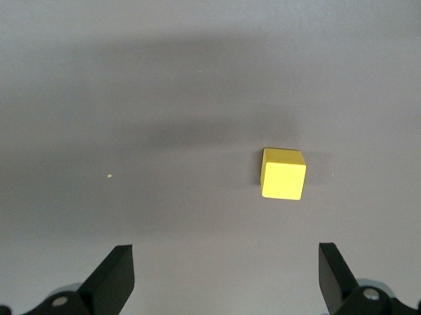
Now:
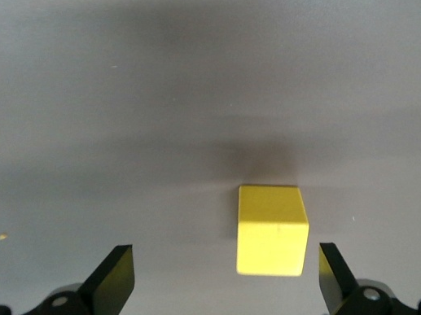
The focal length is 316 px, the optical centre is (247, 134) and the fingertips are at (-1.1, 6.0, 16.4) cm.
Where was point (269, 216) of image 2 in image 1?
[283, 161]
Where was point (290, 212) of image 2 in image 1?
[295, 160]
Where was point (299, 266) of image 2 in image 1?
[299, 193]
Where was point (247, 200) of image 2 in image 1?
[269, 153]
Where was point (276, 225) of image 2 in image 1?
[287, 165]
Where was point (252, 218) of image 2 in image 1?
[272, 160]
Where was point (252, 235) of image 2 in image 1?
[272, 170]
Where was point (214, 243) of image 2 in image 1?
[245, 187]
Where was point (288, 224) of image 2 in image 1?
[294, 164]
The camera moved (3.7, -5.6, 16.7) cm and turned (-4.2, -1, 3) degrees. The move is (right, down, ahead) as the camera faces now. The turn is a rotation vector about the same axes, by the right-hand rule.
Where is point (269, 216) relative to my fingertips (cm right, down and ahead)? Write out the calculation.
In image 1: (283, 161)
Lens distortion: small
Without the rotation = (283, 161) rotated by (4.2, 1, -3) degrees = (289, 136)
Parallax in y = 136 - 216 = -80 px
Pixels from centre = 136 - 134 = 2 px
Depth = (focal length · move down - pixels from centre · move ahead) / parallax = (316 · (-5.6) - 2 · 16.7) / (-80) = (-1769.6 - 33.4) / (-80) = -1803 / (-80) = 22.5 cm
Right of the camera = (x - centre x) · depth / focal length = (269 - 247) · 22.5 / 316 = 1.6 cm
Down from the camera = (y - centre y) · depth / focal length = (216 - 134) · 22.5 / 316 = 5.8 cm
From the fingertips = (right, down, depth) - fingertips = (1.6, 5.8, 22.5) - (-1.1, 6.0, 16.4) = (2.7, -0.2, 6.1) cm
Between the fingers? no
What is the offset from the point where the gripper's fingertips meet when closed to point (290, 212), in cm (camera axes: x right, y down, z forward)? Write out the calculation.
In image 1: (295, 160)
Lens distortion: small
Without the rotation = (295, 160) rotated by (4.2, 1, -3) degrees = (301, 134)
Parallax in y = 134 - 212 = -78 px
Pixels from centre = 134 - 134 = 0 px
Depth = (focal length · move down - pixels from centre · move ahead) / parallax = (316 · (-5.6) - 0 · 16.7) / (-78) = (-1769.6 - 0) / (-78) = -1769.6 / (-78) = 22.7 cm
Right of the camera = (x - centre x) · depth / focal length = (290 - 247) · 22.7 / 316 = 3.1 cm
Down from the camera = (y - centre y) · depth / focal length = (212 - 134) · 22.7 / 316 = 5.6 cm
From the fingertips = (right, down, depth) - fingertips = (3.1, 5.6, 22.7) - (-1.1, 6.0, 16.4) = (4.2, -0.4, 6.3) cm
Between the fingers? no
